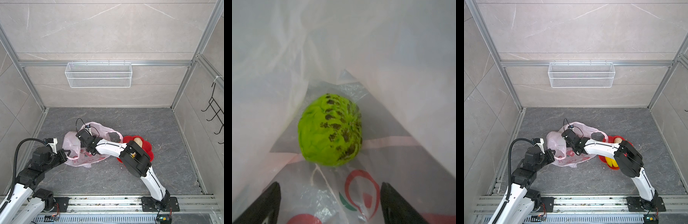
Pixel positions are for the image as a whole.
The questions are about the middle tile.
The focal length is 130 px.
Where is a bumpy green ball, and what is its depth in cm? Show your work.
Location: (330, 129)
Edge pixels: (328, 93), (331, 166)
Size in the image = √((331 - 328)² + (166 - 93)²) = 73 px
True size ≈ 7.2 cm
Depth = focal length × true size / size in the image = 130 × 7.2 / 73 = 12.8 cm
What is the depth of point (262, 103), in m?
0.236
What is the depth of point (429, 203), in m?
0.128
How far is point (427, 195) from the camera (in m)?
0.130
